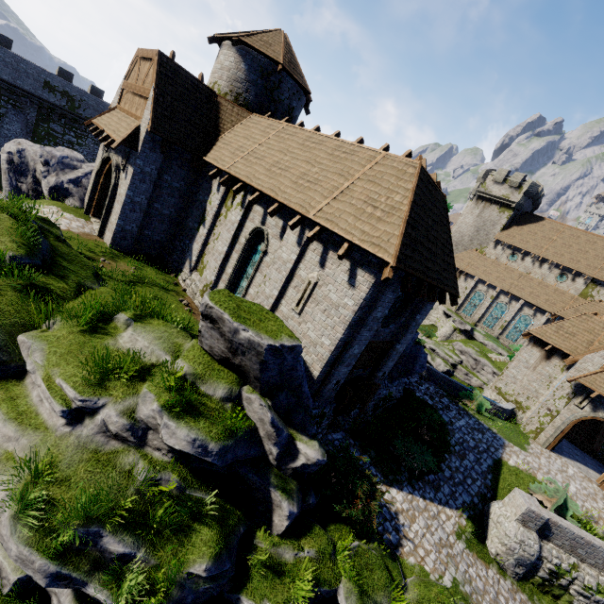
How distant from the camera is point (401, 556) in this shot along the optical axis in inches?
386

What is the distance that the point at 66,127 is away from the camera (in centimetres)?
3278

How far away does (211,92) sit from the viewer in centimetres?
1562

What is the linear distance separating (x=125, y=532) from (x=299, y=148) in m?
13.4

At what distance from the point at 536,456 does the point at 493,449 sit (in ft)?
13.2

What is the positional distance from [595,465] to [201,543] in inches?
1108

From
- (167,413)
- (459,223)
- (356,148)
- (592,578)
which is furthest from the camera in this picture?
(459,223)

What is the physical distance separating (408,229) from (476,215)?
44611 millimetres

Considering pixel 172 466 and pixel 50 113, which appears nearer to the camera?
pixel 172 466

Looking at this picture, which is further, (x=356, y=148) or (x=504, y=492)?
(x=504, y=492)

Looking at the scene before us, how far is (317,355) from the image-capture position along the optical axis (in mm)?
9906

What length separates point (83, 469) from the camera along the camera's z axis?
6.26 meters

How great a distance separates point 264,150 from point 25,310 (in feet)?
34.6

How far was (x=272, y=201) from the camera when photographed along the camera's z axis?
39.7ft

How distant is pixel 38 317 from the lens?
26.3 feet

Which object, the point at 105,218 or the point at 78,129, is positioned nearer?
the point at 105,218

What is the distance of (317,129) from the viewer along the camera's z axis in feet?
44.7

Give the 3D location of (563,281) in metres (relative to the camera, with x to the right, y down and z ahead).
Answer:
(33.25, -2.58, 38.34)

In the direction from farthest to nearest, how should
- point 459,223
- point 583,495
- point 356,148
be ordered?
point 459,223, point 583,495, point 356,148

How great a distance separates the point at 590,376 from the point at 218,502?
2251cm

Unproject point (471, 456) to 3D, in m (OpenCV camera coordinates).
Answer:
(8.69, 7.92, 15.49)

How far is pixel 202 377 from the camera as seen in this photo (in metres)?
7.64

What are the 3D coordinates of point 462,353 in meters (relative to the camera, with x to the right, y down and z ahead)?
(16.06, 5.13, 30.14)
